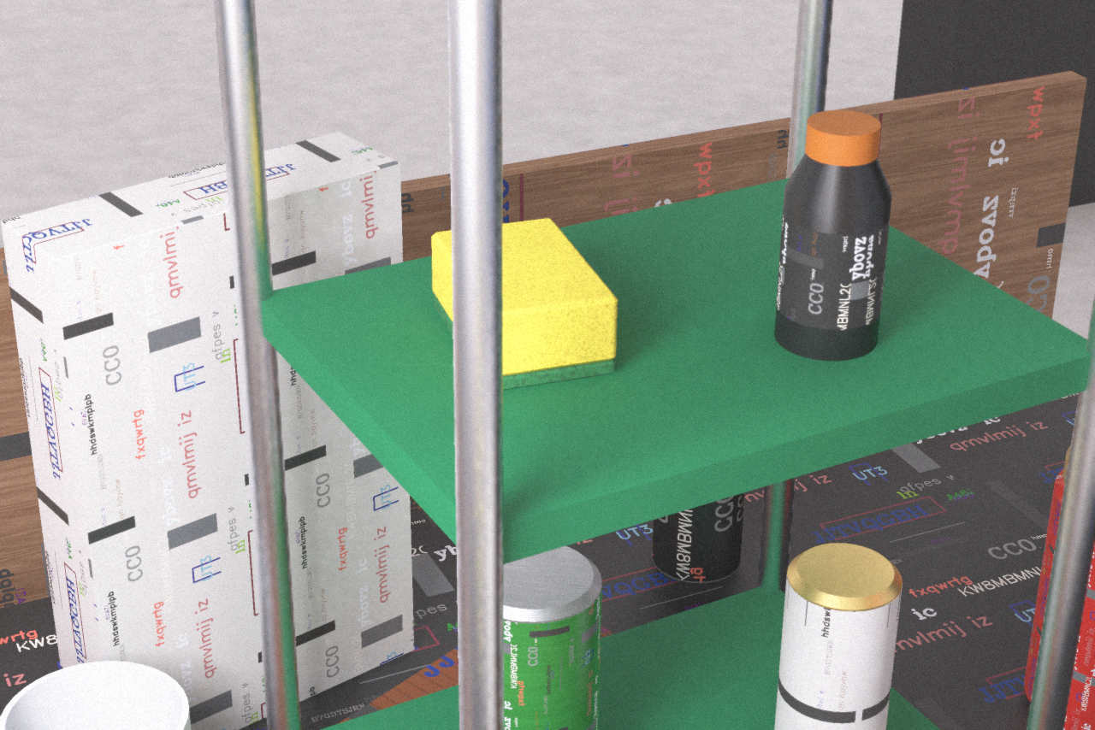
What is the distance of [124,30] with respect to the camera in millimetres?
4569

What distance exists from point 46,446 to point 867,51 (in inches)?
148.04

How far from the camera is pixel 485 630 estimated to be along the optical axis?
2.345ft

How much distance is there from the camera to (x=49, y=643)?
1.098 metres

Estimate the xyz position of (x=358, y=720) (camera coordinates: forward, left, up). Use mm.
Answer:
(1011, 99, -185)

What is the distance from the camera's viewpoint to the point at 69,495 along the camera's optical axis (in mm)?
923

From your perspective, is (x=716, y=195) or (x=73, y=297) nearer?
(x=73, y=297)

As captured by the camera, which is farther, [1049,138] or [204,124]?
[204,124]

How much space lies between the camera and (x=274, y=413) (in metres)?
0.898

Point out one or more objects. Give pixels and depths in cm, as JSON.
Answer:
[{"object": "sponge", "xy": [541, 306], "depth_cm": 78.7}, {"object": "bottle", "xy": [834, 241], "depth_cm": 79.8}]

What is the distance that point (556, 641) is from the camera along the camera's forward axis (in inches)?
35.26

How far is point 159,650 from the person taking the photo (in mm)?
974

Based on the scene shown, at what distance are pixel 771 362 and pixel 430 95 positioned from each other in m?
3.442

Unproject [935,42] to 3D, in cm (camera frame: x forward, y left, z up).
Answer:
(344.8, -68.9, 57.3)

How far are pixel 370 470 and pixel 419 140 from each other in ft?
9.810

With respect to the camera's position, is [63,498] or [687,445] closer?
[687,445]

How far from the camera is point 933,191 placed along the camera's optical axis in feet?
5.001

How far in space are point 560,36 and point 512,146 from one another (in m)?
0.710
